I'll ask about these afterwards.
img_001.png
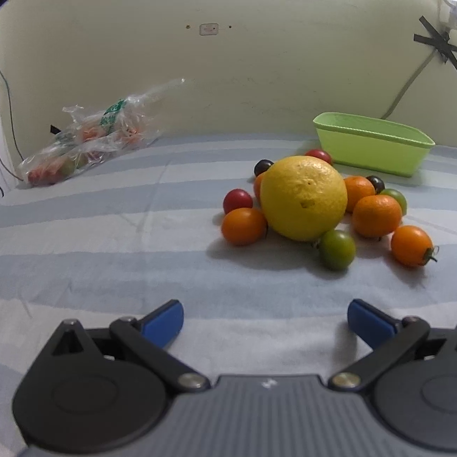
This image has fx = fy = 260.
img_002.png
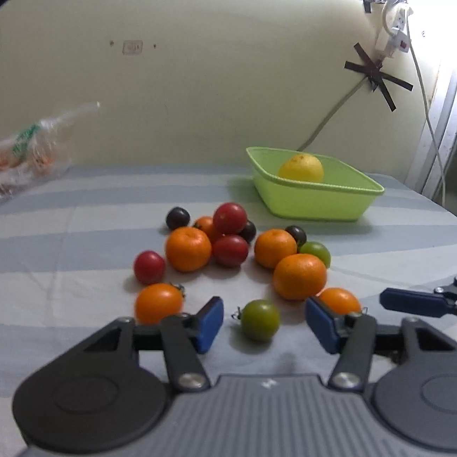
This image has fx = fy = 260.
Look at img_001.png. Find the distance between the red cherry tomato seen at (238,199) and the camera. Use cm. 21.7cm
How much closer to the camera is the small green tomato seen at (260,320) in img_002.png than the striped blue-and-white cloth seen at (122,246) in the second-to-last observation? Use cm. 4.0cm
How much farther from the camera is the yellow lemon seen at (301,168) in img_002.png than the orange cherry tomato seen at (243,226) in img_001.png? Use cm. 15.2cm
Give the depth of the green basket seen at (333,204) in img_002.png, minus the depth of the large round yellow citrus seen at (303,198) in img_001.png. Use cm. 13.8cm
